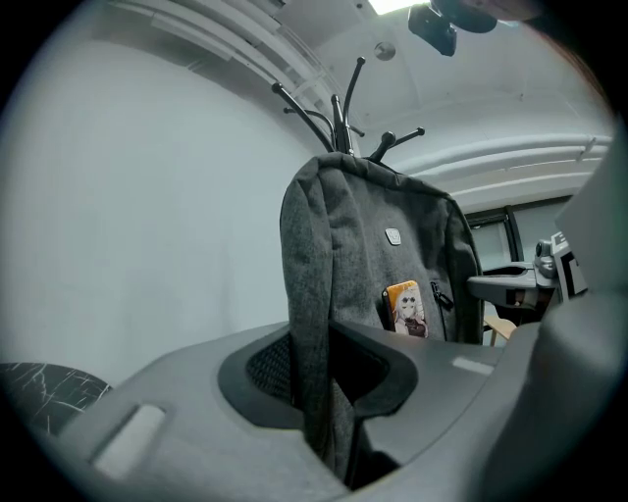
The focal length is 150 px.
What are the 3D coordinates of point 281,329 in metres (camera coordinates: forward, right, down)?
(0.084, -0.020, 0.050)

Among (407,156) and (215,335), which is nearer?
(215,335)

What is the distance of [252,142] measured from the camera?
0.937 meters

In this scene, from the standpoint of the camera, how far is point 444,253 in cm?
16.8

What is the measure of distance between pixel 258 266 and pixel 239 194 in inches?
18.28

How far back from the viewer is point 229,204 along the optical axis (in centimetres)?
77.5

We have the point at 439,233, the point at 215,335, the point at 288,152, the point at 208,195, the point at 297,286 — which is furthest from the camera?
the point at 288,152

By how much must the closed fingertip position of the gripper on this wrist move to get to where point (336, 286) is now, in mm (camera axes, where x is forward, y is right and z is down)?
(2, 9, -24)

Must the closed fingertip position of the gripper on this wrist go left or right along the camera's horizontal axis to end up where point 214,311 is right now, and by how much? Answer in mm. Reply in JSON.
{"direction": "left", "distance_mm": 506}

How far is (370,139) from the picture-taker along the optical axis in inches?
62.81

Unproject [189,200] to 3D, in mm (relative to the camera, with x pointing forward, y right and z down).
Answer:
(597, -624, -247)

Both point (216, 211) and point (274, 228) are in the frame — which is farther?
point (274, 228)

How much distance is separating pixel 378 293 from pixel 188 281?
2.549 ft

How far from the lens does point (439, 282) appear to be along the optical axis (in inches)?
6.19

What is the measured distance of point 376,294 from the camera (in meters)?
0.135

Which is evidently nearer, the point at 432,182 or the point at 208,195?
the point at 208,195

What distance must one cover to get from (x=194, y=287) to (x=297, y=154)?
56.74 inches

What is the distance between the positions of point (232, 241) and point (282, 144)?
40.61 inches

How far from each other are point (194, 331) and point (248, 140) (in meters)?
1.267

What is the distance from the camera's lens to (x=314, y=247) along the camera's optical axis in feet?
0.343

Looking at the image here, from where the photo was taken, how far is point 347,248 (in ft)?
0.404

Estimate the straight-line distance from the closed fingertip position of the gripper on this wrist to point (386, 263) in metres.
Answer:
0.087

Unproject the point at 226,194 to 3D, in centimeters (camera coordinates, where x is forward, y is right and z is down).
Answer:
(76.4, -51.3, -32.2)

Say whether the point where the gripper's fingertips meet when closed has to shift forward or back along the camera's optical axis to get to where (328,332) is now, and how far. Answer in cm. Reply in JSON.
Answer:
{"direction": "back", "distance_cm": 2.0}

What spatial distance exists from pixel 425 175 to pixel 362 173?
1344 mm

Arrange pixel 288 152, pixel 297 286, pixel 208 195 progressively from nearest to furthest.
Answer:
pixel 297 286, pixel 208 195, pixel 288 152

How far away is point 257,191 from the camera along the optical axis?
94.4 centimetres
